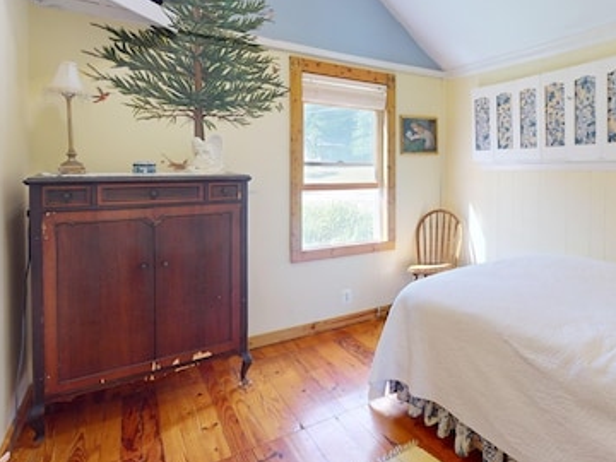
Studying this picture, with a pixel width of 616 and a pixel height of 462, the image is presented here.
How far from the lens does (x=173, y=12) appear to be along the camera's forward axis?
2.86m

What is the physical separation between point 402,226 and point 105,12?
256 centimetres

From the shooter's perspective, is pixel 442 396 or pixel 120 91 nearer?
pixel 442 396

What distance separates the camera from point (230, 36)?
3.01m

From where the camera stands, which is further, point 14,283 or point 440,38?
point 440,38

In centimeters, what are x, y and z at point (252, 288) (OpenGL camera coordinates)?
(-36, -41, -326)

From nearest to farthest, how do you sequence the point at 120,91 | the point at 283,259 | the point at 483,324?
the point at 483,324
the point at 120,91
the point at 283,259

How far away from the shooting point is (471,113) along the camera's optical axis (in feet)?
11.7

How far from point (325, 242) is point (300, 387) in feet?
4.16

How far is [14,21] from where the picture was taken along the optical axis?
2.35 metres

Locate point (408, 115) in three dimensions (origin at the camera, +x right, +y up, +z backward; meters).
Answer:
(0.91, 1.03, -3.69)

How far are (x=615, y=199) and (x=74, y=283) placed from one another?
305cm

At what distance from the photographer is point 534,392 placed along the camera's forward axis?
54.5 inches

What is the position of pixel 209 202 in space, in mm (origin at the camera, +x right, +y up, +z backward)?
(-499, 158, -2508)

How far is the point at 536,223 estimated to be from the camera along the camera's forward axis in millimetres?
2984

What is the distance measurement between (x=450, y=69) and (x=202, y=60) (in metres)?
2.13

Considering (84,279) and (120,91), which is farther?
(120,91)

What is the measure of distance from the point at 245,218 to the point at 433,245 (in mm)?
1945

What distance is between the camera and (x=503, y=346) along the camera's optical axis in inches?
60.1

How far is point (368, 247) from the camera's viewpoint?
3651 millimetres

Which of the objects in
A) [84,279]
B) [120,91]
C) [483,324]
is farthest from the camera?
[120,91]

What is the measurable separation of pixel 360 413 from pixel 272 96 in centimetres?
219

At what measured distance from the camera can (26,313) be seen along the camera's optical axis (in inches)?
102
